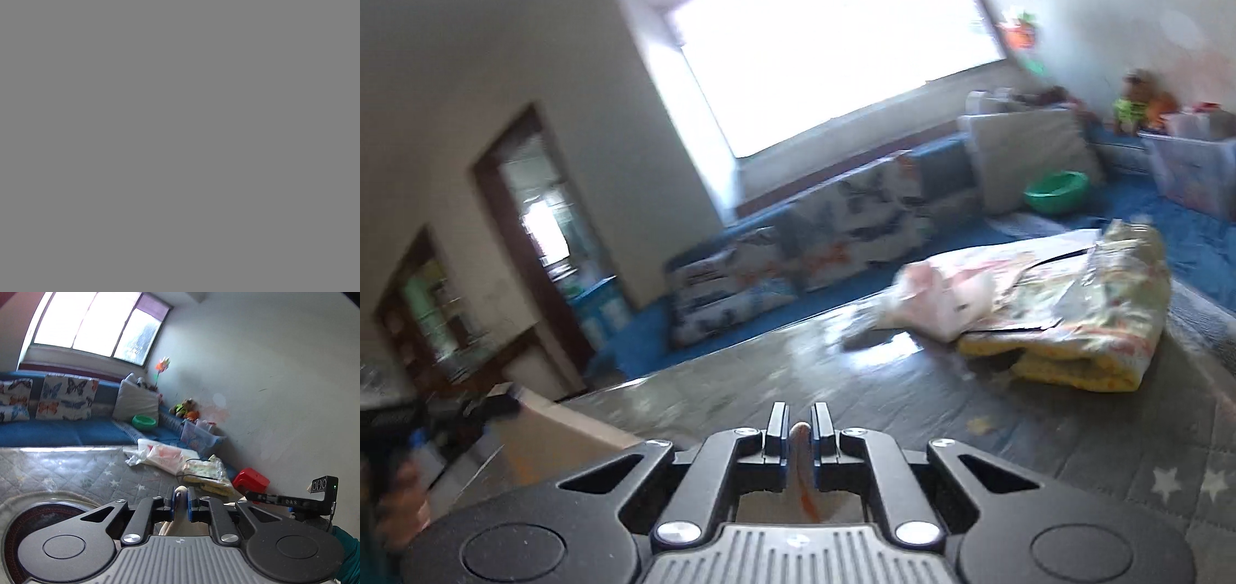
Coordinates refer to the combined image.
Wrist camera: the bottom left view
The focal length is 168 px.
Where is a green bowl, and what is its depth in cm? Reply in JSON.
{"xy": [144, 422], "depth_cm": 180.6}
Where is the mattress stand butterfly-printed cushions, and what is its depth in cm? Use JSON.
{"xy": [67, 396], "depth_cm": 125.7}
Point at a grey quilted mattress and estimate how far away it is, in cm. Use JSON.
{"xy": [67, 469], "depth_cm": 35.5}
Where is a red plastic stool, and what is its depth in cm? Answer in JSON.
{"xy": [250, 479], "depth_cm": 130.7}
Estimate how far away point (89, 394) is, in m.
1.435
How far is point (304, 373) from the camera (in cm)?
115.2
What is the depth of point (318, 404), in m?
1.102
